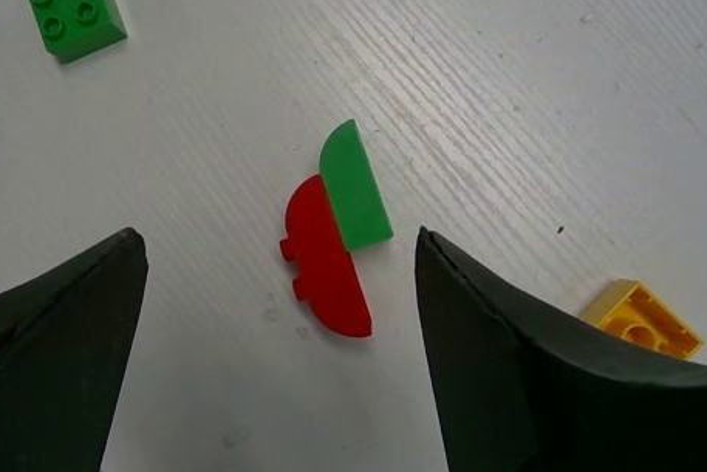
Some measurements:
Which direction, right or left, would the green half-round lego at column 344, row 163 need to go to end up on the other side of the yellow lego at column 630, row 313 as seen by the camera?
Right

Were the green half-round lego at column 344, row 163 and the yellow lego at column 630, row 313 swapped, would the camera then see the yellow lego at column 630, row 313 to the left or right of the green half-round lego at column 344, row 163?
Left

